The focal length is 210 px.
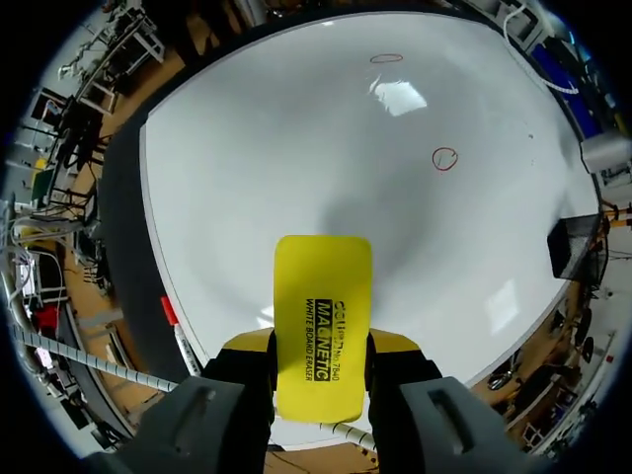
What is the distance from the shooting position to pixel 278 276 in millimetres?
94

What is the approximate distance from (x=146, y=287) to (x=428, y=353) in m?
0.356

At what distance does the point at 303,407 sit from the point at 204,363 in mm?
185

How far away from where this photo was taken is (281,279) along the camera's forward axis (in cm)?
9.4

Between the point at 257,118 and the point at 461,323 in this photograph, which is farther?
the point at 257,118

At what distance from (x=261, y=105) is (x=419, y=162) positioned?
18.7cm

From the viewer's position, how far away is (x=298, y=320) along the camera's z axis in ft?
0.295

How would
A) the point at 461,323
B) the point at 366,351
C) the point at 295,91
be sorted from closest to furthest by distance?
the point at 366,351 < the point at 461,323 < the point at 295,91

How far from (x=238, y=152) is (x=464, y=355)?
340 mm

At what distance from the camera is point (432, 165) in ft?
0.586

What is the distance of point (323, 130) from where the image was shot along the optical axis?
19.0 cm

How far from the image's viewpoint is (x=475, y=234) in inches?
6.78

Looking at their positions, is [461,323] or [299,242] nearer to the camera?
[299,242]

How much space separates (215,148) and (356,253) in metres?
0.207

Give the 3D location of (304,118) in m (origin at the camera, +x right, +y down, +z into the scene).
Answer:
(-0.018, -0.131, 0.192)

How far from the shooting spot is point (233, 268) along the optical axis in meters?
0.193

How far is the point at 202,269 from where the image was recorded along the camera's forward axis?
0.646 ft

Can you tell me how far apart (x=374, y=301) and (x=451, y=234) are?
0.100 meters

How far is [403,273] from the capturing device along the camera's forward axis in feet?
0.586

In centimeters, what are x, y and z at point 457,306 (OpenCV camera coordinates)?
(13.9, 6.6, 17.2)

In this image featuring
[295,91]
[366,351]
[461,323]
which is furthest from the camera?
[295,91]

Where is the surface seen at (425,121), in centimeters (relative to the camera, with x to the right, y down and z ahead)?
(11.4, -13.1, 18.0)
